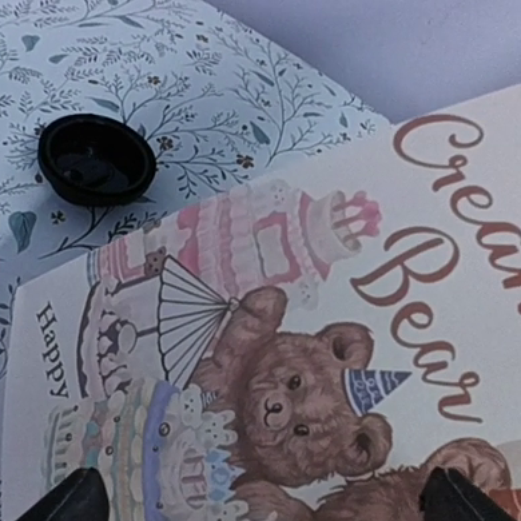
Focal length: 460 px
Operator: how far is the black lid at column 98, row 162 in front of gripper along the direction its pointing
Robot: 26.3 centimeters or so.
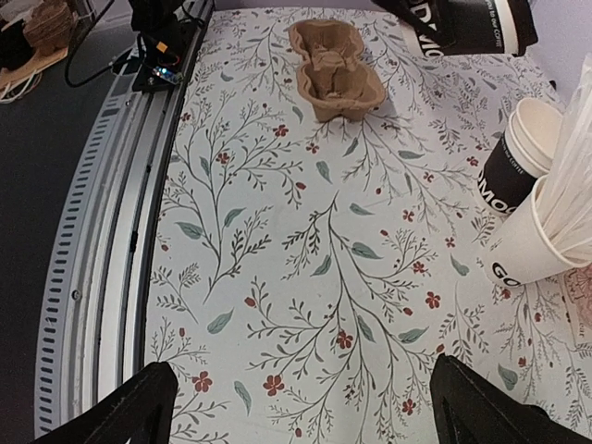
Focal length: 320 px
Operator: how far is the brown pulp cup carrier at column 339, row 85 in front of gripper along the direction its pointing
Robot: 37.0 centimeters or so.
